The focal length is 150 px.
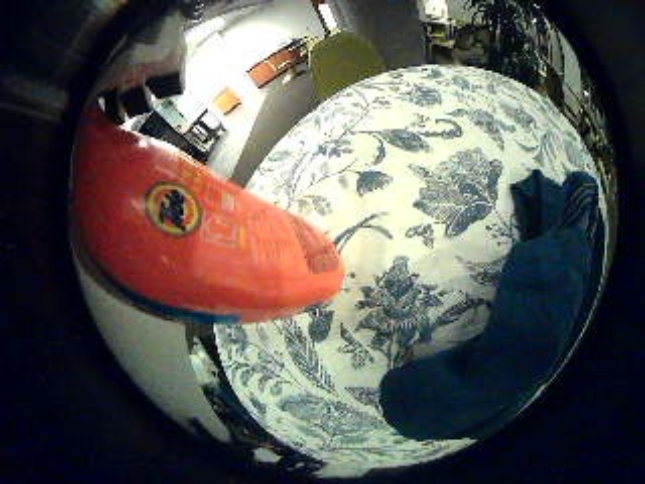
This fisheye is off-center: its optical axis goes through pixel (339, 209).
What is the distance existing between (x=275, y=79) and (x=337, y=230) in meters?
5.45

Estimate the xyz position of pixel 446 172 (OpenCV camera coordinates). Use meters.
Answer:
(0.111, -0.032, 0.143)

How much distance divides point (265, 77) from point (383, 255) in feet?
17.64

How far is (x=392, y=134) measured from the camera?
7.30 inches

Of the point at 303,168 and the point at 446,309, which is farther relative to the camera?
the point at 303,168

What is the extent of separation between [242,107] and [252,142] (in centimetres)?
277.2

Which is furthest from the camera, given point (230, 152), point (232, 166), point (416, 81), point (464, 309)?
point (230, 152)

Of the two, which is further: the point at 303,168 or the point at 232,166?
the point at 232,166

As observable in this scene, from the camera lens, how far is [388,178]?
16.1 centimetres

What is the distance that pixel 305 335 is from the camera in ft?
0.38

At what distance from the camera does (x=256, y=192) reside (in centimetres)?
22.4

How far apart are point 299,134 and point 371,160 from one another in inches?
6.14

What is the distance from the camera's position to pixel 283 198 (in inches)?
7.75

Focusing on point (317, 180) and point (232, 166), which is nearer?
point (317, 180)

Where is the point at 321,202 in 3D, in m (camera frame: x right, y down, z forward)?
(-0.025, 0.001, 0.173)

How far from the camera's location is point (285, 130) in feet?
5.98

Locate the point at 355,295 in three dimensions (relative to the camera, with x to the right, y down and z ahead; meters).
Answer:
(0.011, 0.084, 0.122)

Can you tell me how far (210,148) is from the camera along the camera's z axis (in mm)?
2763

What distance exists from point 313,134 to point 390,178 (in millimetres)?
155

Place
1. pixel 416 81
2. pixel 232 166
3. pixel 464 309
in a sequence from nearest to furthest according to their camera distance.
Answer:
1. pixel 464 309
2. pixel 416 81
3. pixel 232 166

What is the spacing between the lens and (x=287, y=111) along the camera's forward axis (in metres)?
2.10

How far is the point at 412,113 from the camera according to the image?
0.19 meters

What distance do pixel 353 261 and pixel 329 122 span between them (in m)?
0.22
